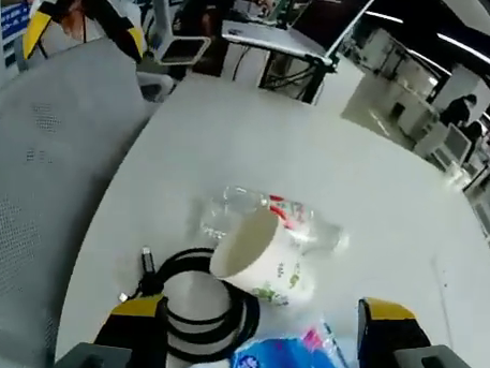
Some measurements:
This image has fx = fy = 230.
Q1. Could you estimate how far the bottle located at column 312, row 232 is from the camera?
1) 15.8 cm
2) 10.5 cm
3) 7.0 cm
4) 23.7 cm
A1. 4

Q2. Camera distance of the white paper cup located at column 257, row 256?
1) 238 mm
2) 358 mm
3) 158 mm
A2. 3

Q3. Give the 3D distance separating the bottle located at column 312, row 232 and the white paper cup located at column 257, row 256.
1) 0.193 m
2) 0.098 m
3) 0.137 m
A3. 2

